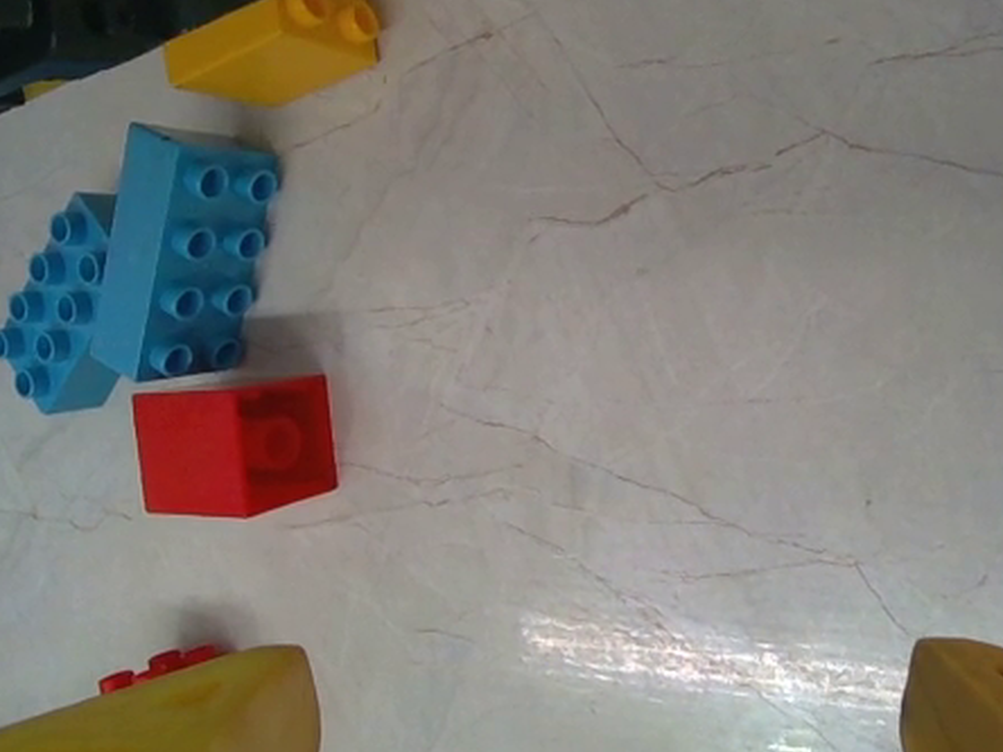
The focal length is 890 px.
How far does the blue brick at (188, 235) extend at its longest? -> ~6.4 centimetres.
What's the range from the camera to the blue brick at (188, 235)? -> ~22.0 centimetres.
